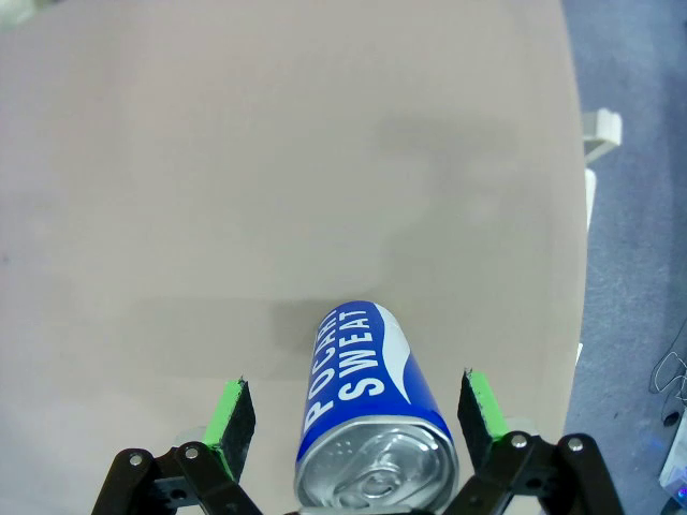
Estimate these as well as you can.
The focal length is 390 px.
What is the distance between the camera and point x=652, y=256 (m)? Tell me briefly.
Point x=652, y=256 appears at a camera distance of 1.104 m.
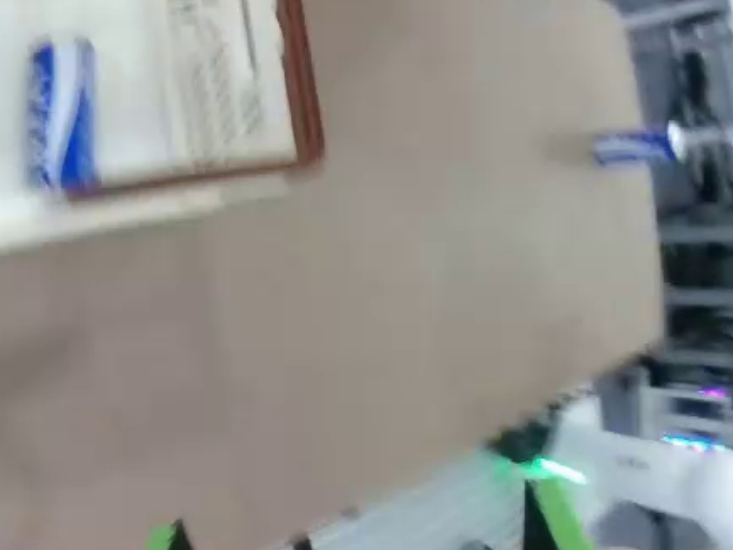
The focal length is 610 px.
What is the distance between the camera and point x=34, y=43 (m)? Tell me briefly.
Point x=34, y=43 appears at a camera distance of 0.426 m.
